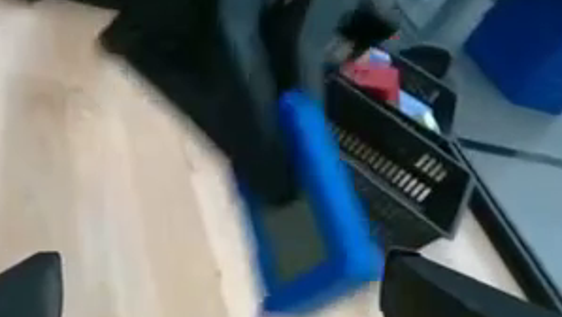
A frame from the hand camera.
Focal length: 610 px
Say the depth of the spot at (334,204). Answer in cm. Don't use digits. Eighteen centimetres
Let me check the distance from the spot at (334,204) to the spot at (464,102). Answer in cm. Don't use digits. Three hundred four centimetres
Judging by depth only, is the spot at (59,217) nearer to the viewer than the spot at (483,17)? Yes
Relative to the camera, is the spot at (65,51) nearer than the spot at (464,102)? Yes
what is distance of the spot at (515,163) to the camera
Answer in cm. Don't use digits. Two hundred eighty-nine centimetres
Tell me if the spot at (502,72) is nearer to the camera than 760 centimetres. Yes
